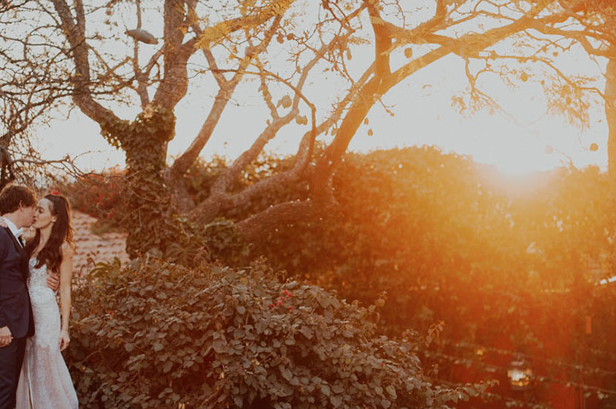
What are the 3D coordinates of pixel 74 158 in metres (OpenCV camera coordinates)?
(-2.39, -0.47, 9.06)

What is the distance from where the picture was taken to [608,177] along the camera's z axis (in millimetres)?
13711

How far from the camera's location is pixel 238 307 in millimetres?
6572

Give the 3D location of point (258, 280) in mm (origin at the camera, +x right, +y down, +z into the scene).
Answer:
(-430, 649, 7635)

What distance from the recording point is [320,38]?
1030 cm

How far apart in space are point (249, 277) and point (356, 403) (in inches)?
61.1

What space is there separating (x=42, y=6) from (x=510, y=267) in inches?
279

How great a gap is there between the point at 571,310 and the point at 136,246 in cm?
617

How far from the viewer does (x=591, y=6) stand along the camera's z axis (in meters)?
9.60

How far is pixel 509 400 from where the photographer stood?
12079 millimetres

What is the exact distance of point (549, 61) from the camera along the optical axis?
10361 mm

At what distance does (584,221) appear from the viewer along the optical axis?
12.8 metres

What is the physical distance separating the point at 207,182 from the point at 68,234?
9.63 meters

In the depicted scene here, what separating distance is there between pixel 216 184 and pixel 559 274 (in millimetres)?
5317

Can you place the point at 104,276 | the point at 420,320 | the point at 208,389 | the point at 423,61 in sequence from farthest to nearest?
1. the point at 420,320
2. the point at 423,61
3. the point at 104,276
4. the point at 208,389

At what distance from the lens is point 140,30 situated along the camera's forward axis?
10437 mm

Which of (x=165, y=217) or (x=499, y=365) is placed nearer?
(x=165, y=217)

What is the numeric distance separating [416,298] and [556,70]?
3.79 m

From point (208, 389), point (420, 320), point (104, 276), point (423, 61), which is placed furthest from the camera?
point (420, 320)

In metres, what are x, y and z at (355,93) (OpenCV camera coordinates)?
(0.54, -1.27, 10.36)

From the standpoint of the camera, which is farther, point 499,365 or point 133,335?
point 499,365

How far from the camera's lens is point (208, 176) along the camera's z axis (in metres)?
15.8

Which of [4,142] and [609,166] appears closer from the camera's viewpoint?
[4,142]
